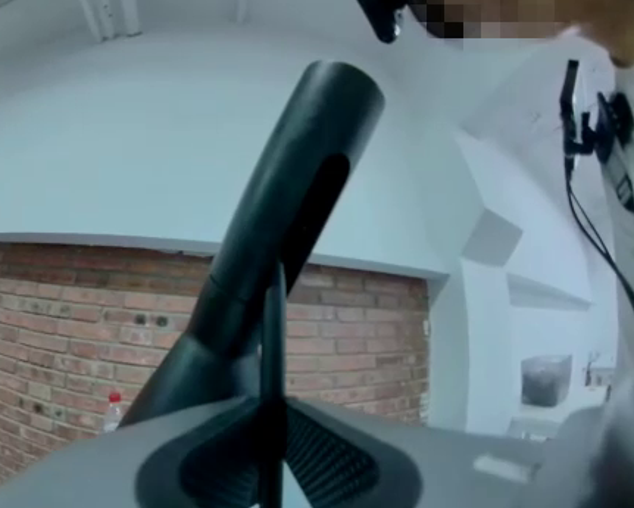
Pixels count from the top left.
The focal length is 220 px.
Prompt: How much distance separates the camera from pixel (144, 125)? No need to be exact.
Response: About 62 centimetres

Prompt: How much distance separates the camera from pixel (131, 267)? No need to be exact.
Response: About 57 centimetres

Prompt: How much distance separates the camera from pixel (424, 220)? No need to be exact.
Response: About 97 centimetres

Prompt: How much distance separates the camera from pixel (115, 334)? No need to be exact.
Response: About 47 centimetres

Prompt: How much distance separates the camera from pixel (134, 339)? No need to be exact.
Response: About 50 centimetres

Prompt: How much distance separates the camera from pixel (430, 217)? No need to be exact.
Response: About 99 centimetres

